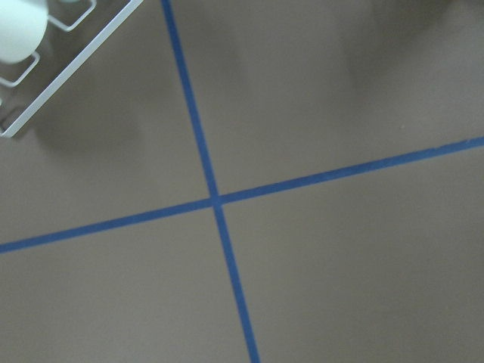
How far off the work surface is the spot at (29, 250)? about 0.0 centimeters
